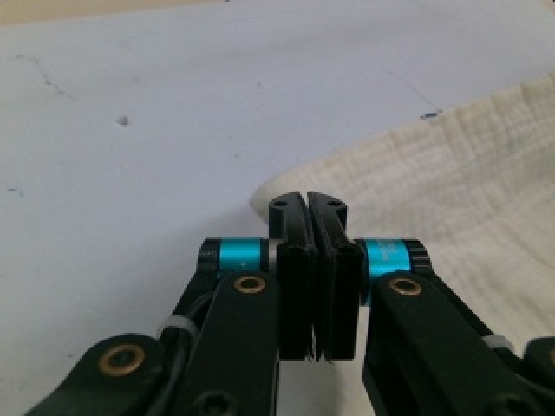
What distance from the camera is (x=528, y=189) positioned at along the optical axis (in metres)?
0.225

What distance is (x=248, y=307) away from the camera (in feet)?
0.218

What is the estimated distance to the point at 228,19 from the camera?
265 mm

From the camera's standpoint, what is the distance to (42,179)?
155mm

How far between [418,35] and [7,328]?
0.350 metres

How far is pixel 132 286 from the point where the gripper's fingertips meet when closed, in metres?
0.069

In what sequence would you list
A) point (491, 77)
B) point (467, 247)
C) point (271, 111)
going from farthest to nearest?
point (491, 77) > point (271, 111) > point (467, 247)

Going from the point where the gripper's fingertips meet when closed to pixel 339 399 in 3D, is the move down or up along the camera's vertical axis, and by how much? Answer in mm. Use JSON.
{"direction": "down", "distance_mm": 60}

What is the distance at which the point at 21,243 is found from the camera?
0.137 meters

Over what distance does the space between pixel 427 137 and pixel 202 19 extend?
0.171 meters

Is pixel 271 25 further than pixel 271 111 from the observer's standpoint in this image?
Yes

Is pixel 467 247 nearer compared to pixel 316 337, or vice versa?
pixel 316 337

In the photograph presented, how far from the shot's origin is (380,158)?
0.180 metres

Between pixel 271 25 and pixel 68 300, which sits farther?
pixel 271 25

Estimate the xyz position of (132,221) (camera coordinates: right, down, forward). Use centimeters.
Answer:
(-6.0, 0.5, 15.4)

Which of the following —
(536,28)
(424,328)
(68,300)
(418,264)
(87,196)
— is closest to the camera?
(424,328)

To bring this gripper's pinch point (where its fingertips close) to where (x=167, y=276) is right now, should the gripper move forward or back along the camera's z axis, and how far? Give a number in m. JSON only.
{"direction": "forward", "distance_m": 0.030}

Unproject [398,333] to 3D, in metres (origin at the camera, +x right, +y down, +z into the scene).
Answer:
(0.020, 0.021, 0.064)

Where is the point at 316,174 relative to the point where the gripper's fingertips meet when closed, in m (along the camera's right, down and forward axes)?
(0.011, -0.023, 0.060)

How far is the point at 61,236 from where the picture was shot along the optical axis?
0.142 meters

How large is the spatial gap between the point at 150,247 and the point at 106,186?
1.41 inches

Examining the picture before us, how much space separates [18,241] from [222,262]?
0.325ft

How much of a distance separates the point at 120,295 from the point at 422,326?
0.360 ft

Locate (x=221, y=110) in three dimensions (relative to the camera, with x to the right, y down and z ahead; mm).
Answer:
(-31, -54, 207)

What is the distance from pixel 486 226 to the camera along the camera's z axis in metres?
0.201

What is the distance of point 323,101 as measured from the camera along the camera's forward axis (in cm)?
23.6

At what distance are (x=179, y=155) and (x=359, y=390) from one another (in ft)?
0.420
